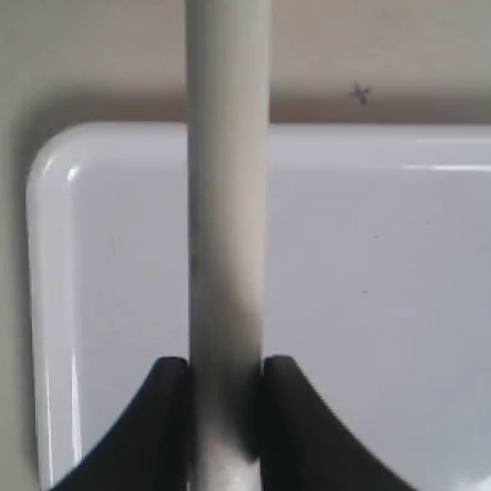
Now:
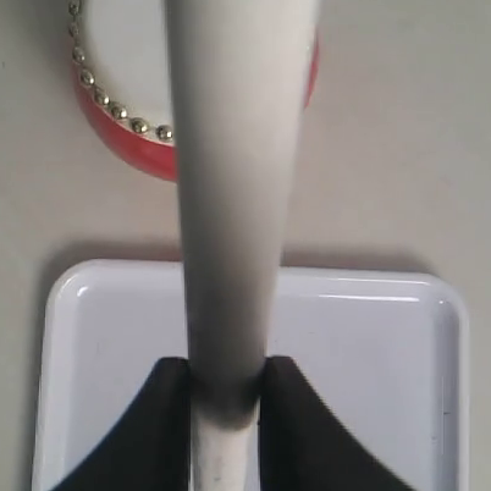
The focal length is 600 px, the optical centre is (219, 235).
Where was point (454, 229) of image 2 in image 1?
out of view
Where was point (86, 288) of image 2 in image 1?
[77, 169]
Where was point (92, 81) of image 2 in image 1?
out of view
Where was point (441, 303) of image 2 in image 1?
out of view
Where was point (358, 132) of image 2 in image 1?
out of view
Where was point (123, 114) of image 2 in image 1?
out of view
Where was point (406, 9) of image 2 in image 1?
out of view
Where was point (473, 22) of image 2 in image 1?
out of view
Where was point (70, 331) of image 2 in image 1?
[64, 227]
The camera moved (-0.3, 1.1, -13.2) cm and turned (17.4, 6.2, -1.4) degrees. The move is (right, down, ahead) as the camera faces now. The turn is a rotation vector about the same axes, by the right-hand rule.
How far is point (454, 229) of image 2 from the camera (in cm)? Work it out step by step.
In image 1: out of view, so can't triangulate
Estimated depth ≈ 38.9 cm
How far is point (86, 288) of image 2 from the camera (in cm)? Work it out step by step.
In image 1: (77, 169)
Lens distortion: small
With the camera's turn undone = (77, 169) rotated by (-17.4, -6.2, 1.4) degrees = (3, 349)
Shift in x = 3 - 86 = -83 px
Pixels from centre = 3 - 219 = -216 px
Depth = (focal length × move right - pixels from centre × move ahead) / shift = (600 × (-0.3) - (-216) × (-13.2)) / (-83) = (-180 - 2851.2) / (-83) = -3031.2 / (-83) = 36.5 cm
